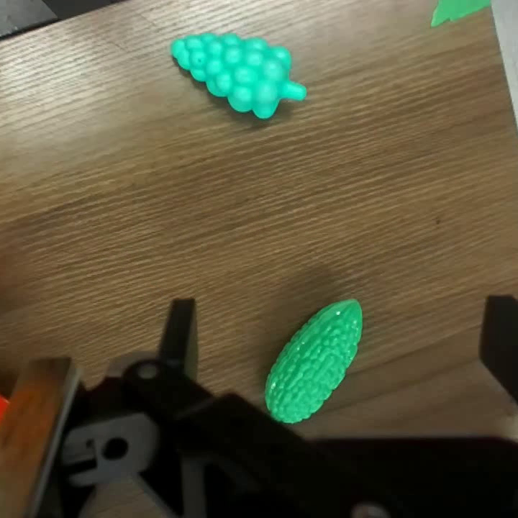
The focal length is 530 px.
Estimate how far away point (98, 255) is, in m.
0.350
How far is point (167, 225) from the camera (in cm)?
35.1
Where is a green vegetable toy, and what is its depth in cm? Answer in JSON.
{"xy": [242, 67], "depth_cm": 32.0}
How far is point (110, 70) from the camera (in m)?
0.332
